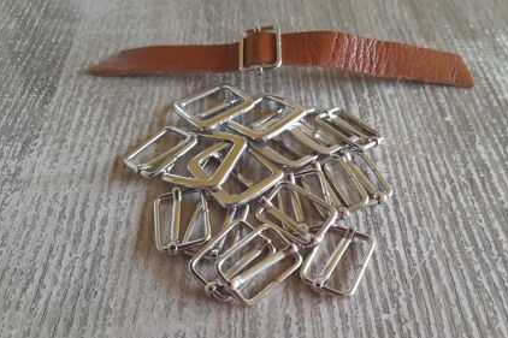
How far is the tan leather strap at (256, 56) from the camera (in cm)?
24.7
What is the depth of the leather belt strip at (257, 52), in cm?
24.7
